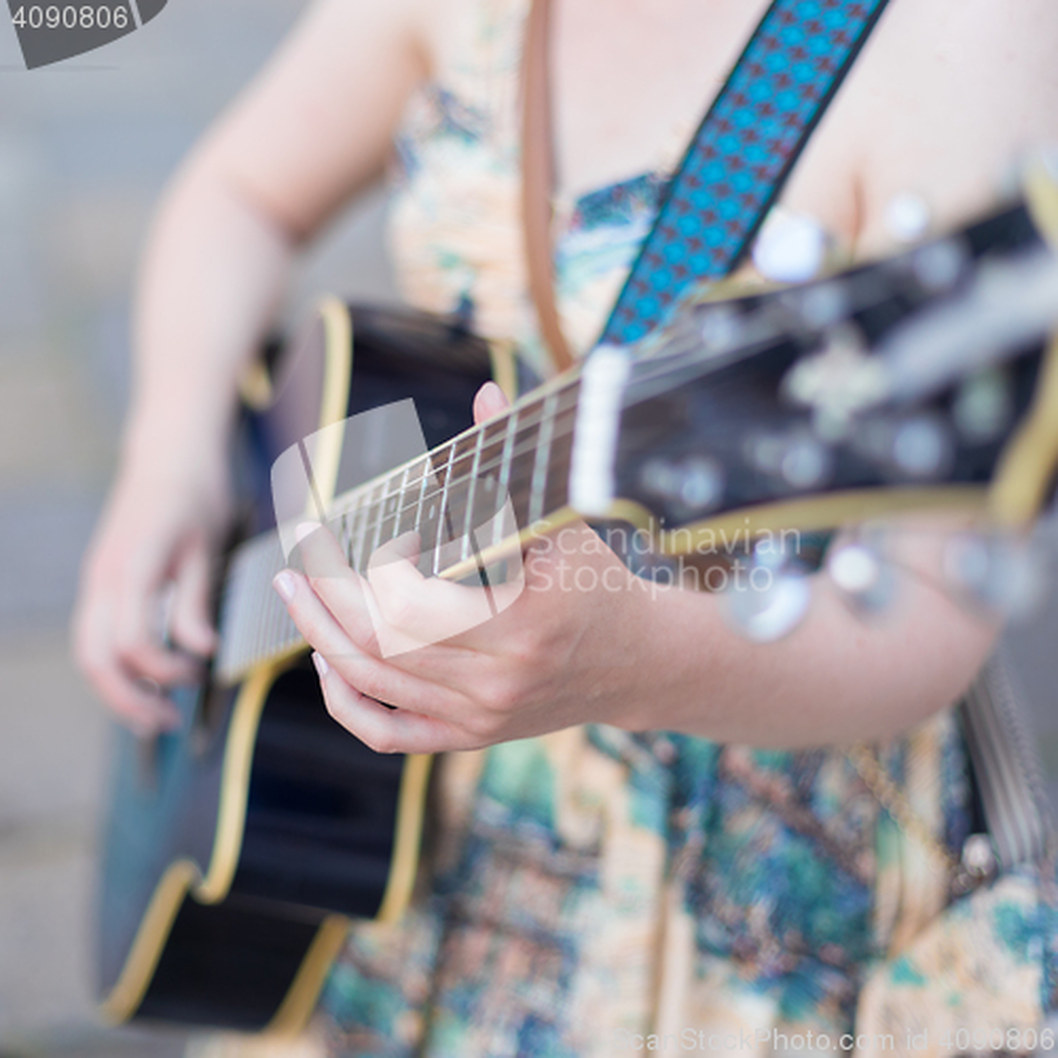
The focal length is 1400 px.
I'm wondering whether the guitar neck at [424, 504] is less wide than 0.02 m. No
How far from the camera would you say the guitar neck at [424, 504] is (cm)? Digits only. 53.6
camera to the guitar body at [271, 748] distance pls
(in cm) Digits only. 81.3
